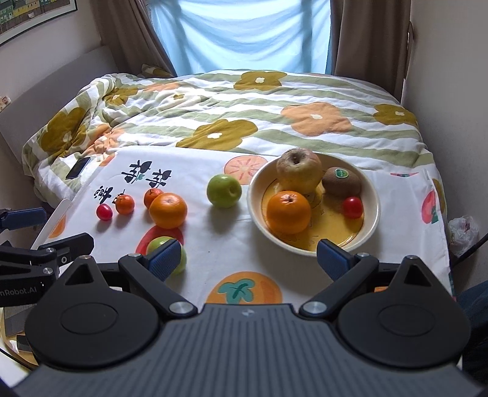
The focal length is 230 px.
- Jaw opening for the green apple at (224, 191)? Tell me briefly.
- 2.1 inches
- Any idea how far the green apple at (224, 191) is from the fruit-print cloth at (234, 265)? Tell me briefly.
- About 4.3 inches, straight-line.
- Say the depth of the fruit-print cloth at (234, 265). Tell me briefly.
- Around 11.6 inches.
